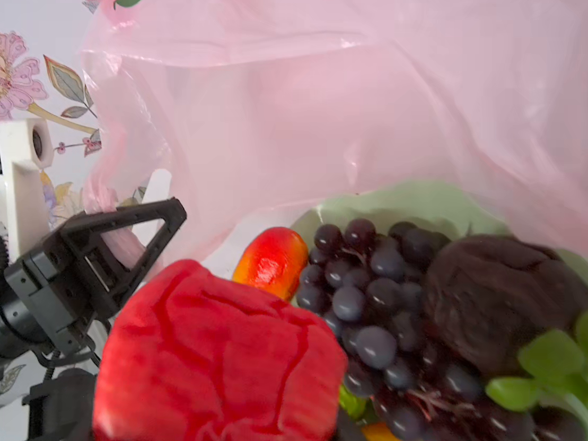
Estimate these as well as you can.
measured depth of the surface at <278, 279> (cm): 24.5
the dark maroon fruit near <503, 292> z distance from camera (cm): 16.7
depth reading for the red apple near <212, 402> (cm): 7.4
